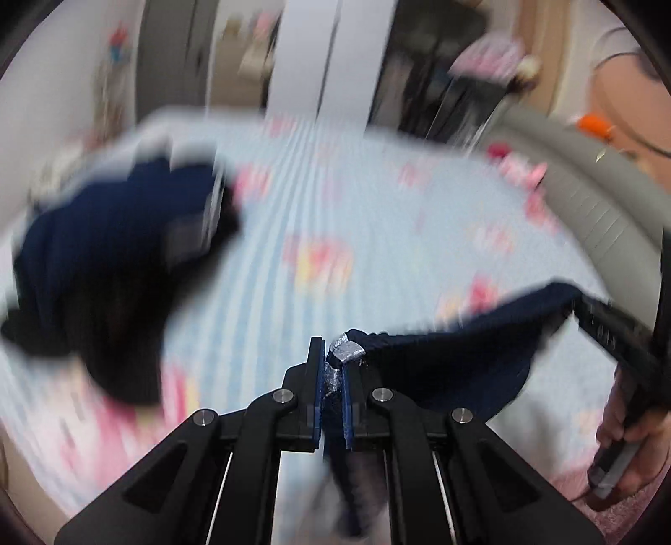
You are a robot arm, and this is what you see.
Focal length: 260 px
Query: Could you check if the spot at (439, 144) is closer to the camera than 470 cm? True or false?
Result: True.
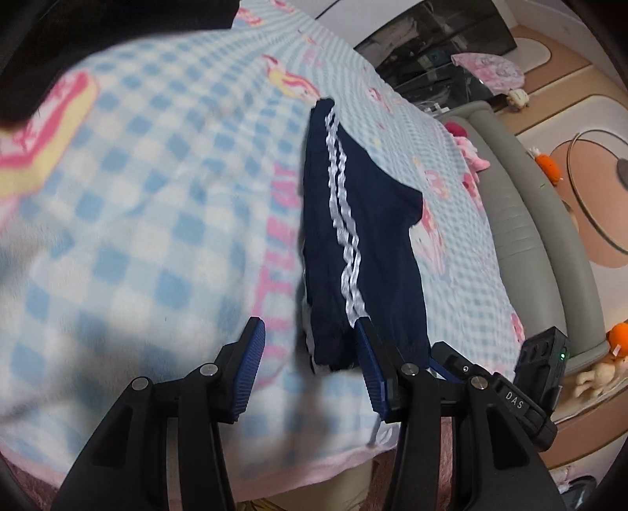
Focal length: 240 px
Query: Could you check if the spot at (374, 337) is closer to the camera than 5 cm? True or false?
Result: False.
